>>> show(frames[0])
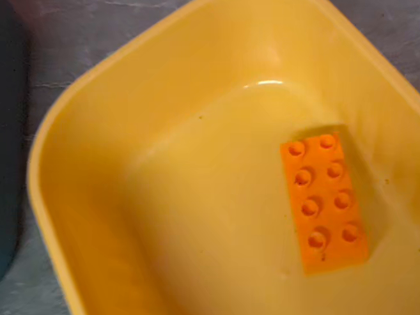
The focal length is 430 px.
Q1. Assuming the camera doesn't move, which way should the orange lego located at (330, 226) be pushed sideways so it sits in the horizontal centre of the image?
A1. Left

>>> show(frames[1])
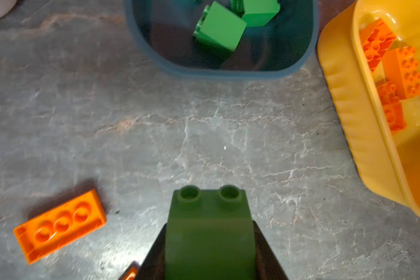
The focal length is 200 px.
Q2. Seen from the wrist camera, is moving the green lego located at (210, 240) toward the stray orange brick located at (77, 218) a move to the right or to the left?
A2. Left

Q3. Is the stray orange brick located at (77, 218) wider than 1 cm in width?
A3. Yep

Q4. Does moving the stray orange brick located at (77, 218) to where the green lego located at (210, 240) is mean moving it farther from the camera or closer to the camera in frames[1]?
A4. Closer

